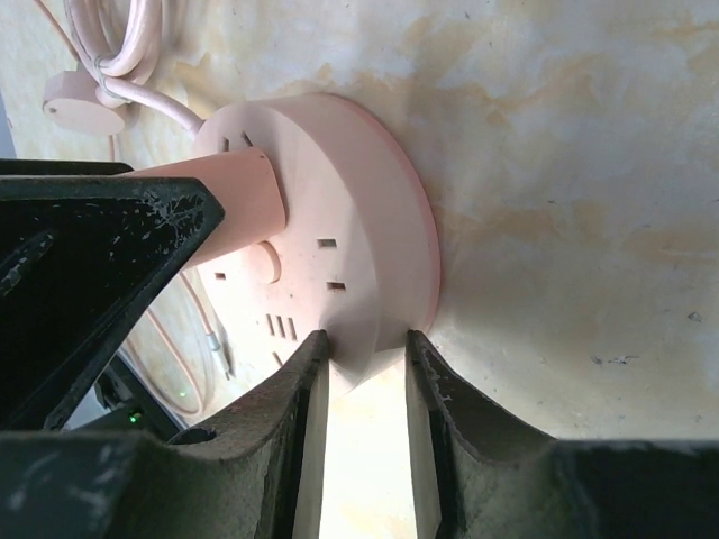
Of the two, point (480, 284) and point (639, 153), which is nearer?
point (639, 153)

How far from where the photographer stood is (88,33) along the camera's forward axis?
23.5 cm

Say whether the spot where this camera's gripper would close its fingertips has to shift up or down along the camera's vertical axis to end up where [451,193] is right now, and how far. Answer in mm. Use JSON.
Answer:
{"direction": "up", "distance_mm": 43}

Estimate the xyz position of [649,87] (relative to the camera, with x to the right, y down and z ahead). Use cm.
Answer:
(5.9, -3.7, 9.5)

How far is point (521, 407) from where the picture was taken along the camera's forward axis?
141 mm

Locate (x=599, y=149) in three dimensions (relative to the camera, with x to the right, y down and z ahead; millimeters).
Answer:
(53, -27, 105)

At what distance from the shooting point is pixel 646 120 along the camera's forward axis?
9.7cm

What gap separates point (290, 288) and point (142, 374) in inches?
11.53

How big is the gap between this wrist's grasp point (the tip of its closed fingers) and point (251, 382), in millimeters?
134

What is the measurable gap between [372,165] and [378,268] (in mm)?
28

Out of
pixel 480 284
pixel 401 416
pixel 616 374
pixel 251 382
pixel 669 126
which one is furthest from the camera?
pixel 251 382

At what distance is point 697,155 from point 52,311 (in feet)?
0.43

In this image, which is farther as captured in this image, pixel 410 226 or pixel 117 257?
pixel 410 226

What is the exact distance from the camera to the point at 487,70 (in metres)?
0.12

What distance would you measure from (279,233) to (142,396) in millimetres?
308

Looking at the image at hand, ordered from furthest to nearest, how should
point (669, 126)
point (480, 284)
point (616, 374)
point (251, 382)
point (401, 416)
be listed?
point (251, 382), point (401, 416), point (480, 284), point (616, 374), point (669, 126)

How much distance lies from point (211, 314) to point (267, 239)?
13.2 cm

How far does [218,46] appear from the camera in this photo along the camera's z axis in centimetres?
19.2

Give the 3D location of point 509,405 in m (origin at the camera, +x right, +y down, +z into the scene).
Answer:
(0.045, 0.041, 0.144)

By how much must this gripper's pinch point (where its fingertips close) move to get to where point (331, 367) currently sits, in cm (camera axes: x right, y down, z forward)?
(-1.2, 0.9, 0.5)

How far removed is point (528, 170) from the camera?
0.388ft

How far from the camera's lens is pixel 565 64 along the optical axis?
4.13 inches

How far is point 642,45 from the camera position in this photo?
0.09 metres

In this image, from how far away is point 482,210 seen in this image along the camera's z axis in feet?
0.43

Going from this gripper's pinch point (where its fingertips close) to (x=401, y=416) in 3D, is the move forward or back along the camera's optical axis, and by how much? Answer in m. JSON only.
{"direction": "forward", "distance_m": 0.034}

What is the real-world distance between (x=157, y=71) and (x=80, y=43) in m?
0.04

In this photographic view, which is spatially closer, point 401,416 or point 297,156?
point 297,156
